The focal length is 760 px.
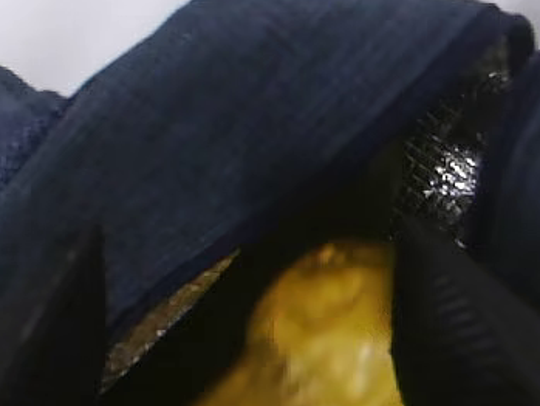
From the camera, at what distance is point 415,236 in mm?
113

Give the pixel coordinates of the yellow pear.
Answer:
(324, 385)

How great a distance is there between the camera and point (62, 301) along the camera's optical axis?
9.6 cm

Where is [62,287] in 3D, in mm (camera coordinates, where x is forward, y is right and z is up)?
(98, -26, -11)

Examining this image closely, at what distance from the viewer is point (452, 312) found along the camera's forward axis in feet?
0.32

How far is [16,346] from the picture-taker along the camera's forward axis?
0.280 ft

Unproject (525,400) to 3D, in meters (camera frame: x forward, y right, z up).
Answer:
(0.078, 0.025, -0.019)

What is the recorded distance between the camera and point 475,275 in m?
0.10

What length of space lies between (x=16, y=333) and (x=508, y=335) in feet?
0.18

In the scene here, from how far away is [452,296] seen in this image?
9.7 centimetres

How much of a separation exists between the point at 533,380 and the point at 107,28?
13.58 inches

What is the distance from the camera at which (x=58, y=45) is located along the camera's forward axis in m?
0.40

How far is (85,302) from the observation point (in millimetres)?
107
